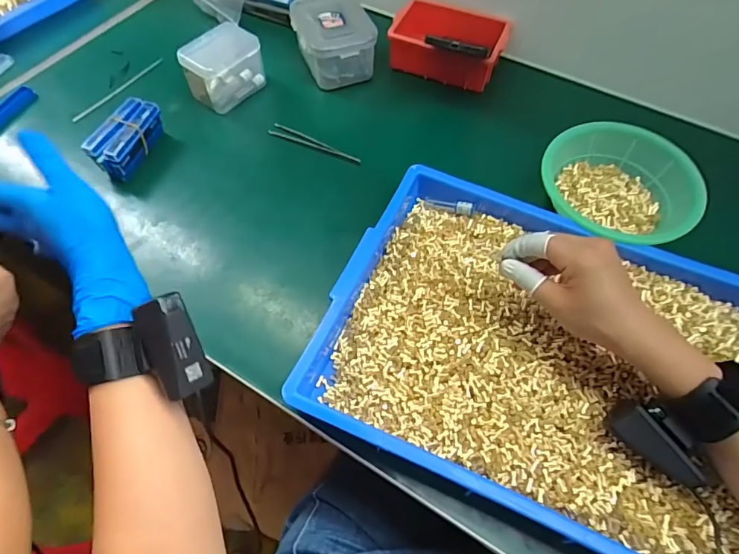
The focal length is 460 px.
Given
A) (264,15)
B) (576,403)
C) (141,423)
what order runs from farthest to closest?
(264,15) > (576,403) > (141,423)

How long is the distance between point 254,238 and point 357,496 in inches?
12.49

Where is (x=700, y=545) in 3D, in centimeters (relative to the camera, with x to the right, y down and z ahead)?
(24.7, 20.0, 34.0)

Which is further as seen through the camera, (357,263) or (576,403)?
(357,263)

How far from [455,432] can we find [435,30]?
54.7cm

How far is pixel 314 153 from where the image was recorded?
574 mm

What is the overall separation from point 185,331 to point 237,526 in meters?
0.893

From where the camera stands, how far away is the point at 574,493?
1.165ft

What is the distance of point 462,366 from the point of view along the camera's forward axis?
402mm

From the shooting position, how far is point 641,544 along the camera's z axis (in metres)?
0.339

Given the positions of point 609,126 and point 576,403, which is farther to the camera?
point 609,126

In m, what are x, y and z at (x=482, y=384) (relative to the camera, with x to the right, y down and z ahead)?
(0.097, 0.092, 0.392)

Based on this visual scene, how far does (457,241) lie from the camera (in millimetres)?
496

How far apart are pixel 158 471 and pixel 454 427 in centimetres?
22.2

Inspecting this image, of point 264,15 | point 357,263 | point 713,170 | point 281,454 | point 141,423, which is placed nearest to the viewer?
point 141,423

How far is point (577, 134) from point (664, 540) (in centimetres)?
40.9

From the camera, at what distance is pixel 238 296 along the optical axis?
1.565 feet

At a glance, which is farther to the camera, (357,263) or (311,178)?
(311,178)

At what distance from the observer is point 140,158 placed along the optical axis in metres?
0.560

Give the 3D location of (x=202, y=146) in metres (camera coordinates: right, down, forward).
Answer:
(-0.214, -0.167, 0.584)

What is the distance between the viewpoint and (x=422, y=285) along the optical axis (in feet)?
1.458

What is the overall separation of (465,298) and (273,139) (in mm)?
328

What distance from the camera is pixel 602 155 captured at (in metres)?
0.563
